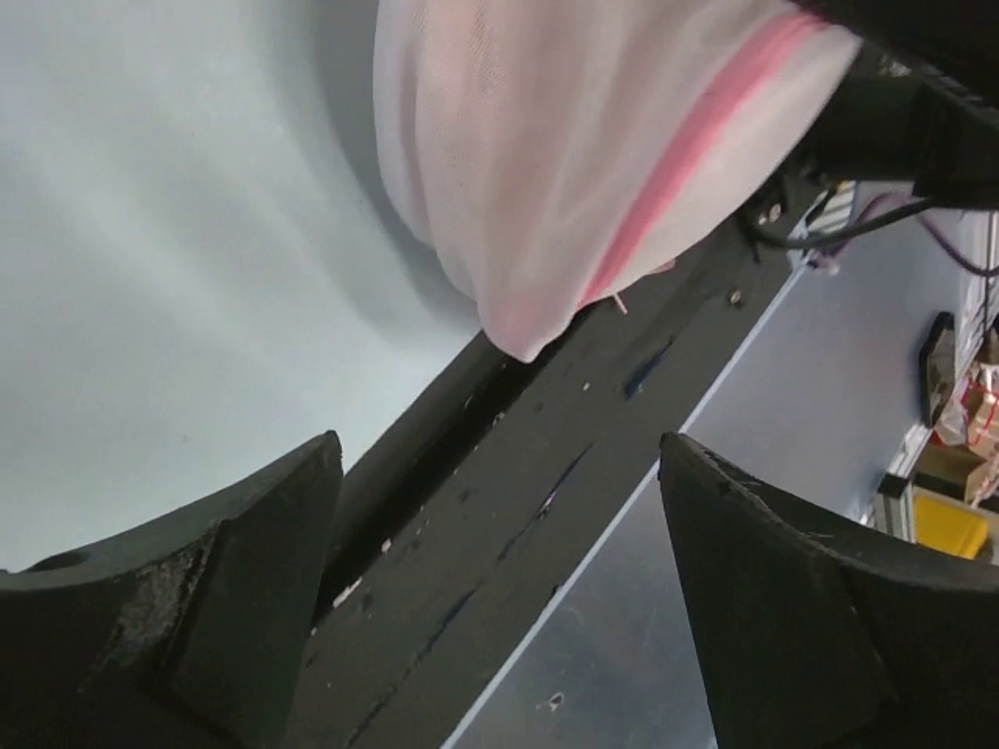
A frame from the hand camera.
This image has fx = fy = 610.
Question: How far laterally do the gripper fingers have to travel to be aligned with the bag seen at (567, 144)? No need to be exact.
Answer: 0.02 m to the right.

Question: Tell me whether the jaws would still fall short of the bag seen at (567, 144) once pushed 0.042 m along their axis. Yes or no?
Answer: Yes.

